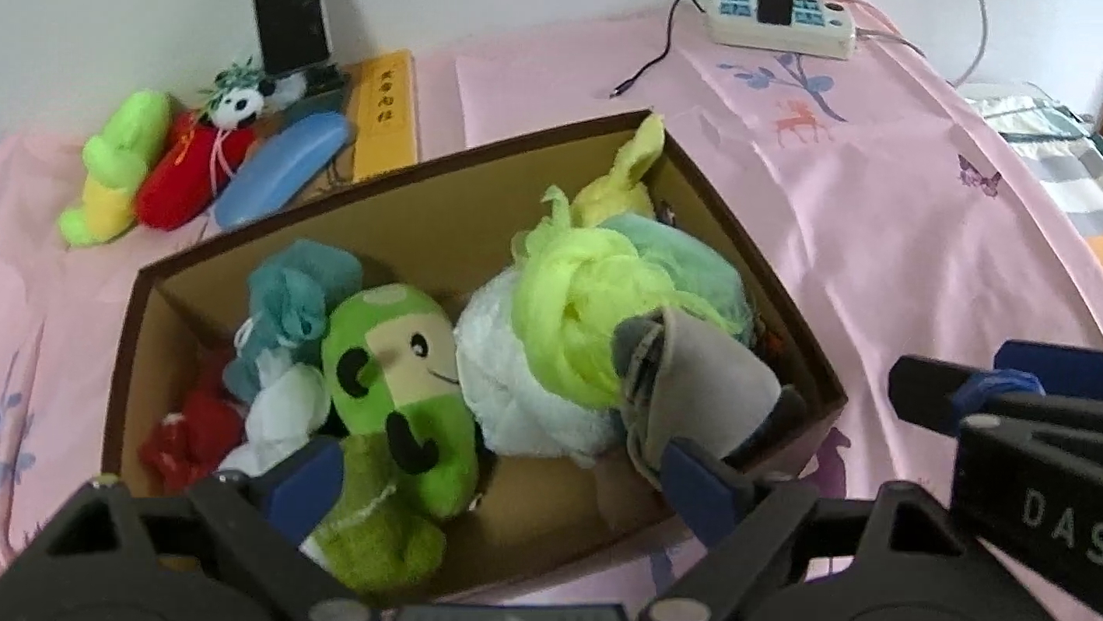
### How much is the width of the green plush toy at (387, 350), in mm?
62

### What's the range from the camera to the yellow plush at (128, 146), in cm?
49.0

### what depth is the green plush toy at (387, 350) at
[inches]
11.3

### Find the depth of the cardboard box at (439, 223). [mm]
341

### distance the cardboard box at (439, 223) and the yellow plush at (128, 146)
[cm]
40.4

